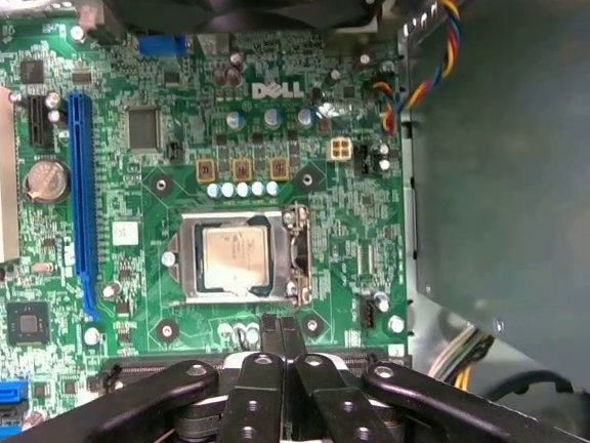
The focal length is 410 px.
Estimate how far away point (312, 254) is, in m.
0.211
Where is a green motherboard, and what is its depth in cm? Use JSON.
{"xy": [181, 106], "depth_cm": 20.9}
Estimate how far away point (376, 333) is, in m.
0.211
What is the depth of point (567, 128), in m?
0.108
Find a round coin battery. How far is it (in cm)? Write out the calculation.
Position in the image: (44, 180)
Opposite edges: (25, 181), (69, 181)
Apparent span = 69 - 25 = 44 px
True span: about 2.3 cm
Distance = focal length * true span / apparent span = 410 * 2.3 / 44 = 21.4 cm
